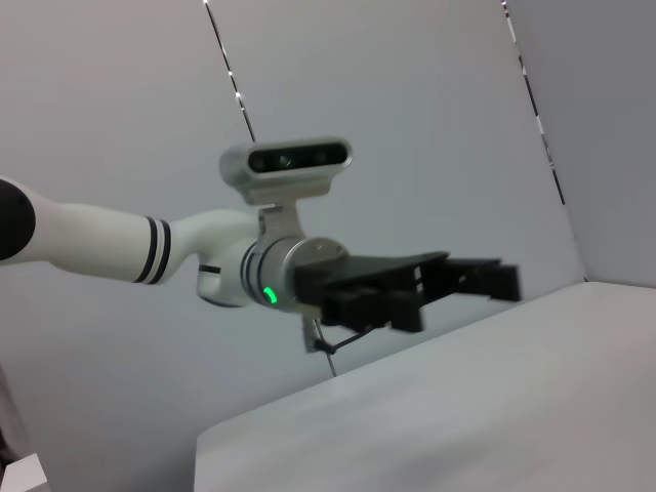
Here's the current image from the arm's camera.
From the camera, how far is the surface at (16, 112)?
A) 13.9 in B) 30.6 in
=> B
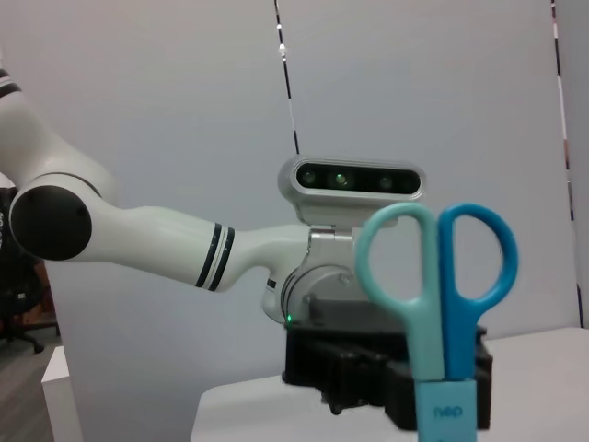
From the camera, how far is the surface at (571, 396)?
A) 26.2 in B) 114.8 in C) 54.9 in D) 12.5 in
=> A
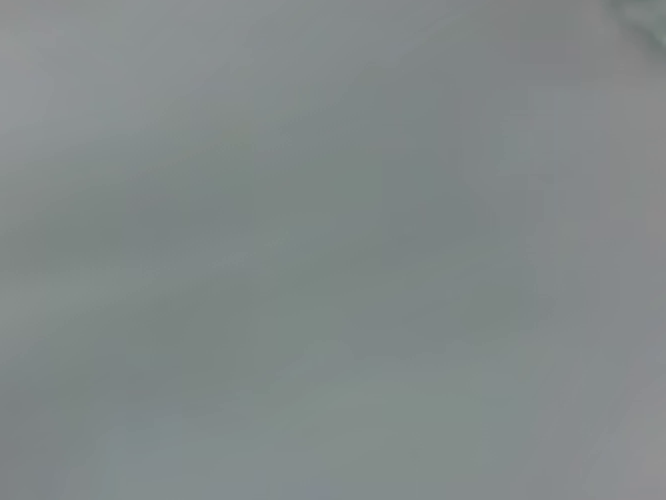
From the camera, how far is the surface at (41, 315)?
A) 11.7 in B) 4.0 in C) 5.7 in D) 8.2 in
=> A
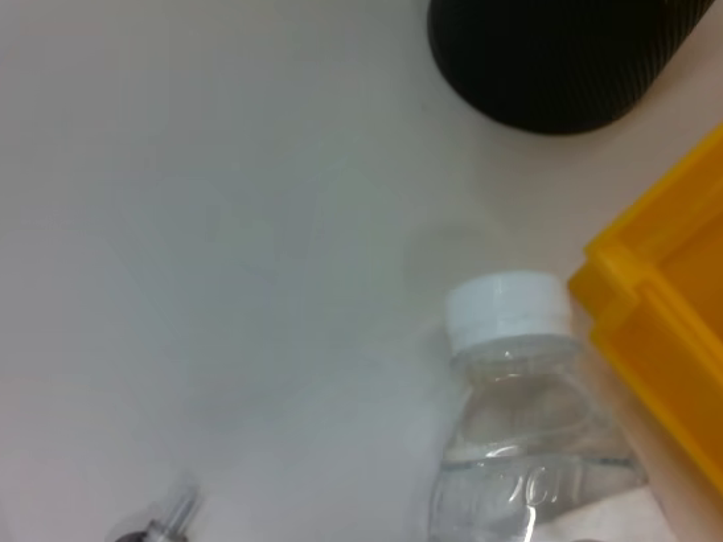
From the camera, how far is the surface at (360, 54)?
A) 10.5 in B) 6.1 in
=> A
